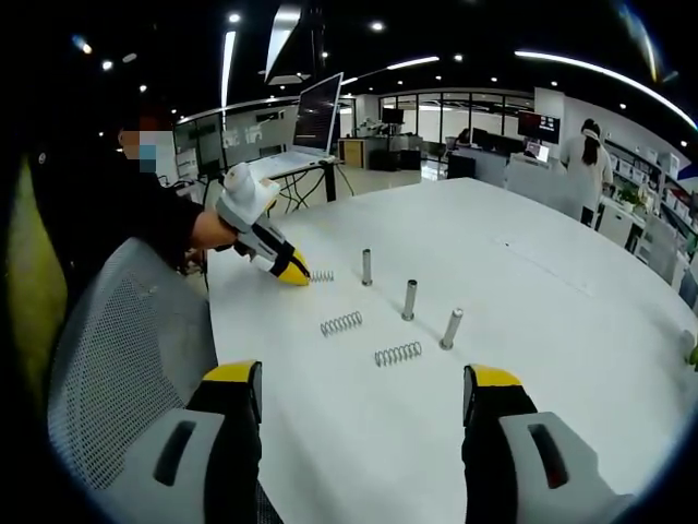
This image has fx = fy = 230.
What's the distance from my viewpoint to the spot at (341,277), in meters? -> ~0.378 m
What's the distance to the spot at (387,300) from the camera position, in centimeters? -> ~32.8 cm
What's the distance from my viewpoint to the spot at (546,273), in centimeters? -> ~36.0 cm
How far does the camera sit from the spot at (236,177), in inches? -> ~9.3 in
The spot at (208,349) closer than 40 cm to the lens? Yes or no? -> Yes
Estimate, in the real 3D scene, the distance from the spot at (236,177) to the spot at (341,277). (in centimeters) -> ~22.5 cm
